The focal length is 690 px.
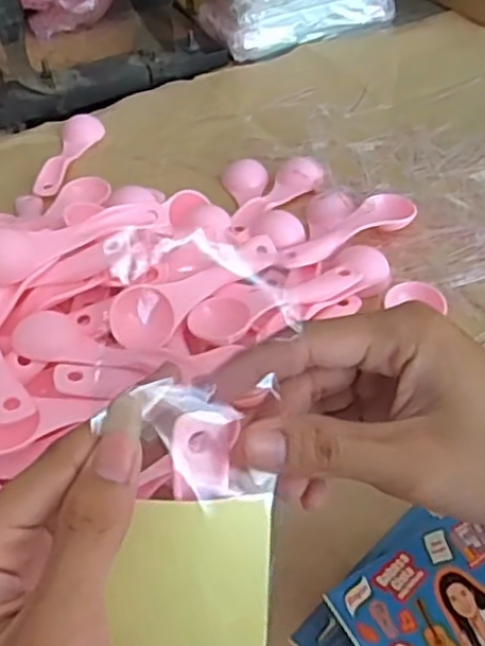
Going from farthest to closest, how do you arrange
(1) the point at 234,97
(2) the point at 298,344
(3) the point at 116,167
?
(1) the point at 234,97, (3) the point at 116,167, (2) the point at 298,344

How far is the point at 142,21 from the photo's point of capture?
667 millimetres

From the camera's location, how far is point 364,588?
11.59 inches

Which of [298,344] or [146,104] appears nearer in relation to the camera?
[298,344]

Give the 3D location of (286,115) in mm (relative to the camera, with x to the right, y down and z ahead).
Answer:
(38, -181, 592)

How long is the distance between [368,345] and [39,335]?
0.668 feet

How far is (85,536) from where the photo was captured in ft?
0.664

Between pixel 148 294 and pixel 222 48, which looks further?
pixel 222 48

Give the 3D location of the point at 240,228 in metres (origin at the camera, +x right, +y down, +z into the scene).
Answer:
(-0.001, -0.064, 0.465)

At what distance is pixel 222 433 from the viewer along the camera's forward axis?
24.0 centimetres

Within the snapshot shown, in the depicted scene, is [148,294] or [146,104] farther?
[146,104]

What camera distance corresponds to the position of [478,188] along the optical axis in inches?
19.61

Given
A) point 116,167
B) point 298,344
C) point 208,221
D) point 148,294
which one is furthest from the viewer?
point 116,167

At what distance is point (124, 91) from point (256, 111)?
0.126m

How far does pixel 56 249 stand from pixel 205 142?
215 millimetres

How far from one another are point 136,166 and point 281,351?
35.4 centimetres

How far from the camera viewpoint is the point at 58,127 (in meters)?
0.593

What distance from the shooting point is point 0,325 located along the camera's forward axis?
0.378 metres

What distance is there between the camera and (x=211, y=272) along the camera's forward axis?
42.0 centimetres

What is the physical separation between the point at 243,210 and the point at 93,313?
13.2cm

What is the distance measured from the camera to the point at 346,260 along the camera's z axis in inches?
17.33

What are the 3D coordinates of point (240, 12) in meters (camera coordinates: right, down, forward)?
(-0.002, -0.307, 0.665)

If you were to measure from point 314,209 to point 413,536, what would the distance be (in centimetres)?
25.3
